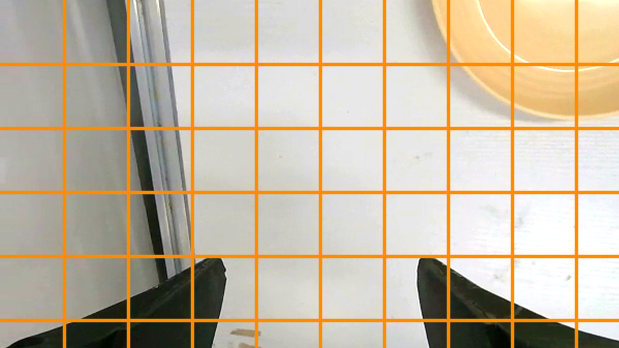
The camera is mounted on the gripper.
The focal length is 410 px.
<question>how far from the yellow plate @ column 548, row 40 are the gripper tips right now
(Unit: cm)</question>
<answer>Distance from the fingertips to the yellow plate @ column 548, row 40: 23.2 cm.</answer>
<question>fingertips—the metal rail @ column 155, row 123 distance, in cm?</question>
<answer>The Euclidean distance from the gripper fingertips to the metal rail @ column 155, row 123 is 27.2 cm.</answer>
